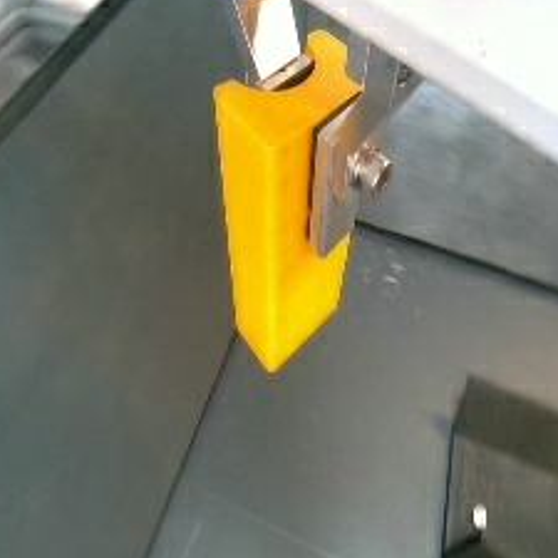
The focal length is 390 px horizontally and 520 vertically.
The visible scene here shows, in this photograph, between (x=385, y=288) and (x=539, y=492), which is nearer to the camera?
(x=539, y=492)

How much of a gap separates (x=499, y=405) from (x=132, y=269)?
0.304 m

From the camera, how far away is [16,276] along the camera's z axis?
25.0 cm

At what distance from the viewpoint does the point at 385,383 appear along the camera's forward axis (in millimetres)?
351

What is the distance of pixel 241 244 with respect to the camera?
155 millimetres

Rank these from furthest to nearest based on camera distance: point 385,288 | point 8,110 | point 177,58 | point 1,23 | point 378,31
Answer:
1. point 1,23
2. point 385,288
3. point 177,58
4. point 8,110
5. point 378,31

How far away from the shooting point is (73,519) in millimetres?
255

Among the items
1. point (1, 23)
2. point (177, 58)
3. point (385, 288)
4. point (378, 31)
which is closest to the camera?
point (378, 31)

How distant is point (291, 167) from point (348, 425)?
248 millimetres

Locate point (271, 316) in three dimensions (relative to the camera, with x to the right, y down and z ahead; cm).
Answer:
(-0.3, 1.2, 16.4)

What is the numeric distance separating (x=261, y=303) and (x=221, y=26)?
0.323 m

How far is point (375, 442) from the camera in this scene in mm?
328

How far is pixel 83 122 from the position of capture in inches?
11.51

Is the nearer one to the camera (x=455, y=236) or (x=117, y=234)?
(x=117, y=234)

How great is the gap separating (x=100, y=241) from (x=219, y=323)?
116 mm

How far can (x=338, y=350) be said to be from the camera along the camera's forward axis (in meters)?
0.366

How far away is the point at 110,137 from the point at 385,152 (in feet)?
0.871

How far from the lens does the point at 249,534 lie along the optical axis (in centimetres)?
29.8

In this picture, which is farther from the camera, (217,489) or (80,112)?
(217,489)

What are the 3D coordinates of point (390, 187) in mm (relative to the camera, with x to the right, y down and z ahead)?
(119, -73, 414)

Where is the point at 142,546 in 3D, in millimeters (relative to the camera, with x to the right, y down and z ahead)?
(-101, 150, 285)

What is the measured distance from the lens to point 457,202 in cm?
39.7
